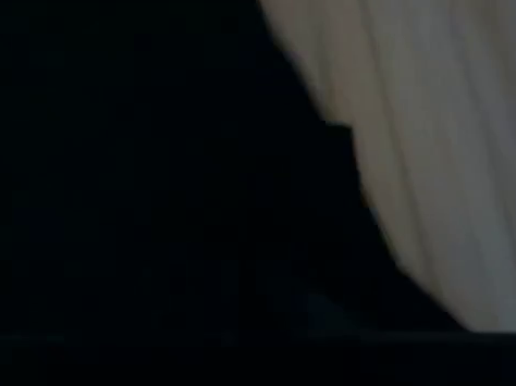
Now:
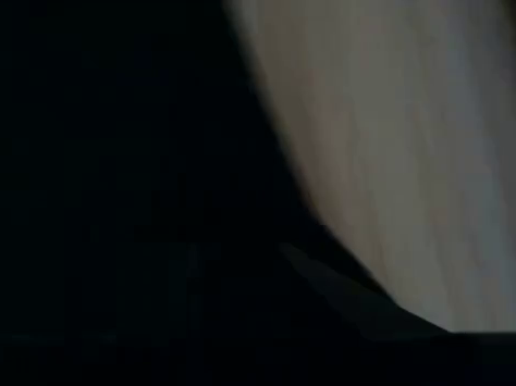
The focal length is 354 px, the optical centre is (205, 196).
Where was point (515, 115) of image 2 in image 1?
out of view
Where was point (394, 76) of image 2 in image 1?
[464, 93]
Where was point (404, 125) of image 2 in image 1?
[484, 163]
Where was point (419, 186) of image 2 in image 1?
[513, 252]
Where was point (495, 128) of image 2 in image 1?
out of view
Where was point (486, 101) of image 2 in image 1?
out of view
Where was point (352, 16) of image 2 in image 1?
[398, 13]
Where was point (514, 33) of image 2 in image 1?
out of view
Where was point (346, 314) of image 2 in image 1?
on the gripper
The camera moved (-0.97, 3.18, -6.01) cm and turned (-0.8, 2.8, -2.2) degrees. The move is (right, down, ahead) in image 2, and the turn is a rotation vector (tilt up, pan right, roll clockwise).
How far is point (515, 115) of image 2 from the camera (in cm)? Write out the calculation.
Match in image 1: out of view, so can't triangulate
Estimated depth ≈ 23.1 cm
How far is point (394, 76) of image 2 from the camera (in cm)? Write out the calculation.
Match in image 1: (464, 93)
Lens distortion: small
With the camera's turn undone = (464, 93) rotated by (0.8, -2.8, 2.2) degrees = (443, 101)
Parallax in x = 443 - 394 = 49 px
Pixels from centre = 443 - 205 = 238 px
Depth = (focal length × move right - pixels from centre × move ahead) / parallax = (354 × (-0.97) - 238 × (-6.01)) / 49 = (-343.38 - (-1430.38)) / 49 = 1087 / 49 = 22.2 cm
